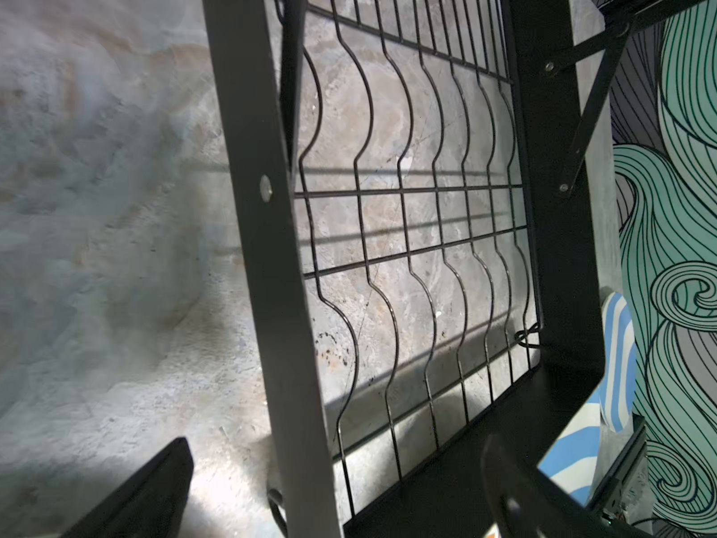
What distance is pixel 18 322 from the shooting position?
0.098 m

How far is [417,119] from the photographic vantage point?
222mm

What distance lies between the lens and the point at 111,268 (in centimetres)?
11.6

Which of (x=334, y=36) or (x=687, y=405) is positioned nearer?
(x=334, y=36)

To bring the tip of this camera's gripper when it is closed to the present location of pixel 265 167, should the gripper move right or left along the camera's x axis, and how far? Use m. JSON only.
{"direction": "left", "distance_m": 0.025}

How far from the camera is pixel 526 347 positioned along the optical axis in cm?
31.6

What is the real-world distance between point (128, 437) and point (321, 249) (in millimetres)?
118

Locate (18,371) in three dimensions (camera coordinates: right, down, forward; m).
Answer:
(-0.121, 0.034, 0.098)

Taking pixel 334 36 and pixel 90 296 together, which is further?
pixel 334 36

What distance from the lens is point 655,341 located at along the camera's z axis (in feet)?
1.993

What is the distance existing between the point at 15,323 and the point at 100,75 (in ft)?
0.312

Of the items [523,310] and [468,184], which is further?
[523,310]

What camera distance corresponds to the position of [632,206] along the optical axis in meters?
0.616

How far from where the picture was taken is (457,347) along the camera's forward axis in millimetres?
248

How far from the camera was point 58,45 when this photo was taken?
109 mm

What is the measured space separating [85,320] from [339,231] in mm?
123

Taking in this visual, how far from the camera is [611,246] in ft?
1.769

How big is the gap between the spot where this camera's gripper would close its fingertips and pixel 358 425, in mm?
100

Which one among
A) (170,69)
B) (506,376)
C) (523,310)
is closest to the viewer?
(170,69)

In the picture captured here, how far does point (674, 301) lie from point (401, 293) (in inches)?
25.97

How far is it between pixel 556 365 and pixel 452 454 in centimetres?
15.9

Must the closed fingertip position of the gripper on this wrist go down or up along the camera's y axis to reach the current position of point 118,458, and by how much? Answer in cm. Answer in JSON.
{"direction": "down", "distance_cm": 2.0}

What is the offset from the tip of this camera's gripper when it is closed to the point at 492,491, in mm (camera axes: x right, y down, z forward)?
(46, 9, -3)

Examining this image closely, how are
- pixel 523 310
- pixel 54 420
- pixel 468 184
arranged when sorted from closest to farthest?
pixel 54 420
pixel 468 184
pixel 523 310

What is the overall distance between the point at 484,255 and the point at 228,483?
9.69 inches

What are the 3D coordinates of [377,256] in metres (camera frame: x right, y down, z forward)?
(0.011, -0.007, 0.196)

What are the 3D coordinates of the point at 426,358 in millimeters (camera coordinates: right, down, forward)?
(49, 62, 224)
